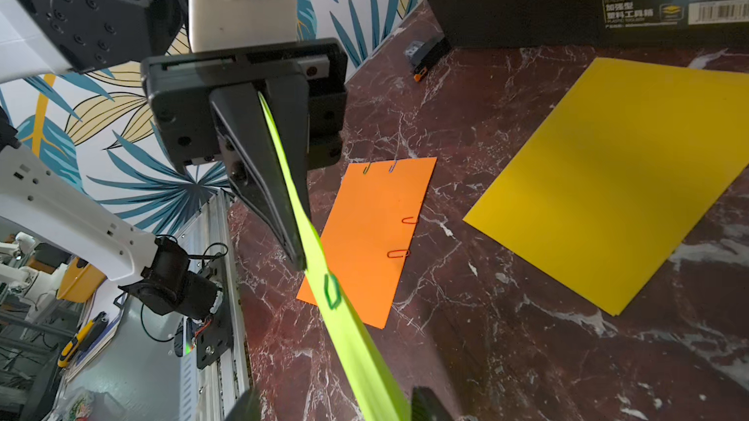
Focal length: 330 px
Operator: If you push the orange document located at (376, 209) sideways from its right side, as seen from the camera, does it move away from the gripper or toward the gripper?
Robot: Toward the gripper
Operator: If the wrist camera were remounted upside down, on which side of the gripper would the orange document show up in its photos, left or right?
Robot: Left
